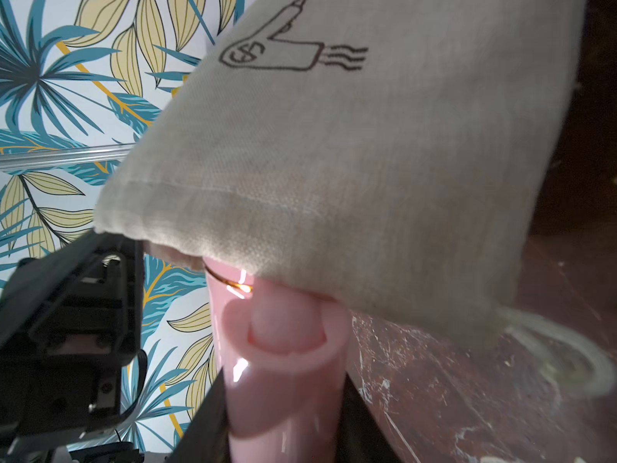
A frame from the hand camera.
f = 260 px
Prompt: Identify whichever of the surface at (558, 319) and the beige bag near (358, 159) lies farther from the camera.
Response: The surface at (558, 319).

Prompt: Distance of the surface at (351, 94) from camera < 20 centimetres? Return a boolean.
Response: True

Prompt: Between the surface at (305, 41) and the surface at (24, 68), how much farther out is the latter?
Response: Approx. 34.8 centimetres.

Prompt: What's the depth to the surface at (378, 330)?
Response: Approx. 25.7 centimetres.

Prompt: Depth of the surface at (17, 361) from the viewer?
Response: Approx. 10.8 centimetres.

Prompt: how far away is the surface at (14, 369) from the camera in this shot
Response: Approx. 10.8 centimetres.

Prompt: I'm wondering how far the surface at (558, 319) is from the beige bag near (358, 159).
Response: Approx. 11.3 centimetres.

